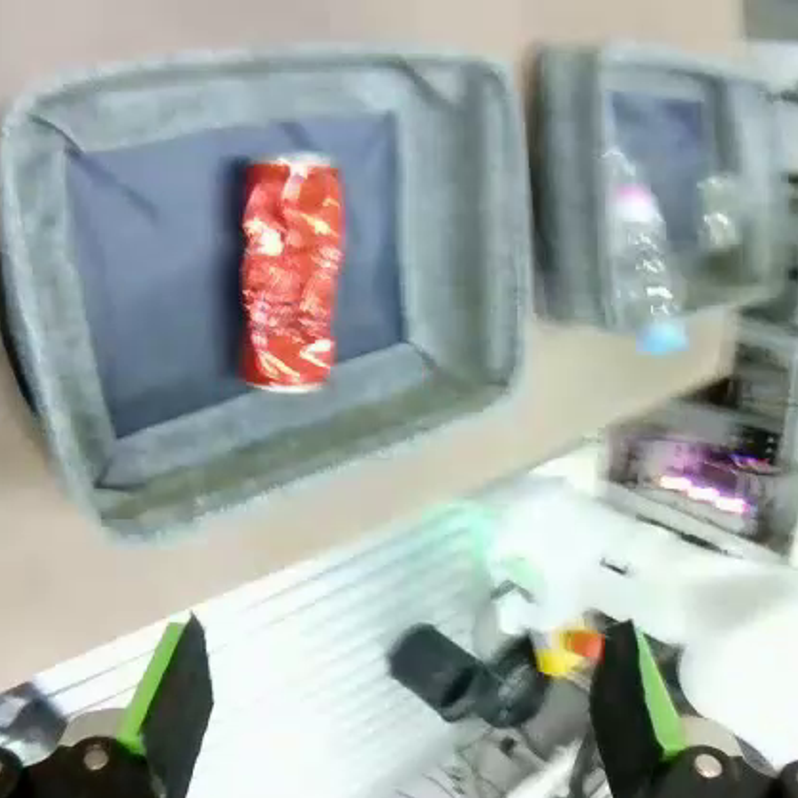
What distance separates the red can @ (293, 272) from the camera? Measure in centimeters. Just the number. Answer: 35.6
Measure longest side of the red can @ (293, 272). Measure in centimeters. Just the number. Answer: 12.6
